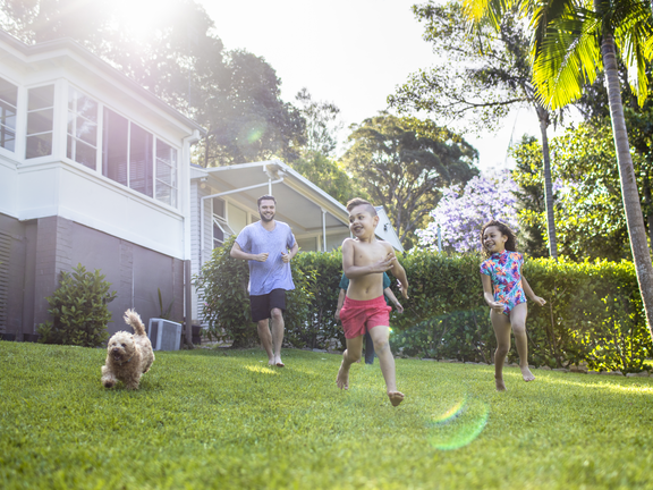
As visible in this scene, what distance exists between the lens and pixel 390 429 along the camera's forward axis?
2.96 meters

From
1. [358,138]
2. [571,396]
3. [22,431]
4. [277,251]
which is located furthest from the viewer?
[358,138]

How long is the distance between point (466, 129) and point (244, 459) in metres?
11.1

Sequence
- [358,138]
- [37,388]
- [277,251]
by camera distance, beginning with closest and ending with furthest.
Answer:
[37,388] < [277,251] < [358,138]

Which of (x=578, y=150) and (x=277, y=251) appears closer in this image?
(x=277, y=251)

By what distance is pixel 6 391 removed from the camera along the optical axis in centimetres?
362

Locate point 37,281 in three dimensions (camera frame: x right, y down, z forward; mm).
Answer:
(-4305, 550, 8475)

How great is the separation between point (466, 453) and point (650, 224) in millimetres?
17087

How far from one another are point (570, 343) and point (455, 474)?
8.31m

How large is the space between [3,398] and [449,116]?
406 inches

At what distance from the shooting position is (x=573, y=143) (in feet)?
62.1

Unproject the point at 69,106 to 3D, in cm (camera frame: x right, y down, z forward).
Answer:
(-442, -240, 982)

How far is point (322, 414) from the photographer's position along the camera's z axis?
3351 millimetres

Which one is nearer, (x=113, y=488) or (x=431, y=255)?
(x=113, y=488)

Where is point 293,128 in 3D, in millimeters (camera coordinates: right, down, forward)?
(-1265, -4374, 21948)

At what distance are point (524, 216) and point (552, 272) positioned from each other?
41.3 feet

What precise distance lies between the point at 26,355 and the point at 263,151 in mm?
17990

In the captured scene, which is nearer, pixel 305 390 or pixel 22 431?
pixel 22 431

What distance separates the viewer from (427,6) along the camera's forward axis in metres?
8.88

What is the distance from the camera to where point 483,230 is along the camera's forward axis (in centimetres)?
561

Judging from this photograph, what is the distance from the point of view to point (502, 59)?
47.0 ft

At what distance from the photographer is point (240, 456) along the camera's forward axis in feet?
7.60

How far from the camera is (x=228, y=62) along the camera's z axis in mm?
10852
